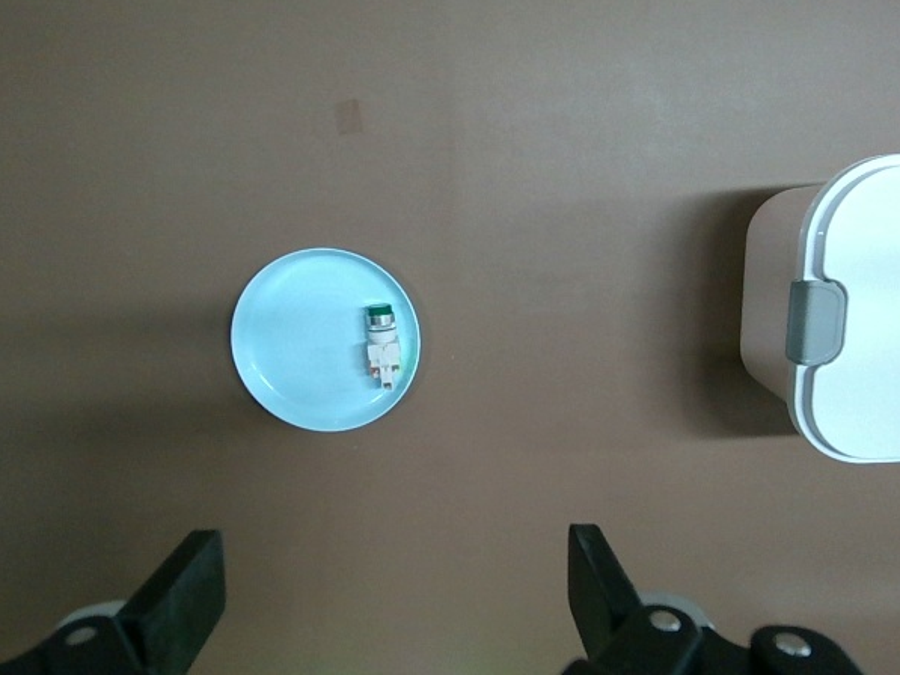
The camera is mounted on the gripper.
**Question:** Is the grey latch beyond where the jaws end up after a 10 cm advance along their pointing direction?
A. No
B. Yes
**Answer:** B

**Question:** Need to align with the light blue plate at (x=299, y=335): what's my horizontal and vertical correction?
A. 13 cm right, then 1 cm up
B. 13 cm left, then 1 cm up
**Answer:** B

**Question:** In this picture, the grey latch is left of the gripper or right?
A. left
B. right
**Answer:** B

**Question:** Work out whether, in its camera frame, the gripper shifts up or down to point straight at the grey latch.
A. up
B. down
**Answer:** A

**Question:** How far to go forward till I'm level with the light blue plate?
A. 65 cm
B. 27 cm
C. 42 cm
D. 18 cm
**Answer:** C

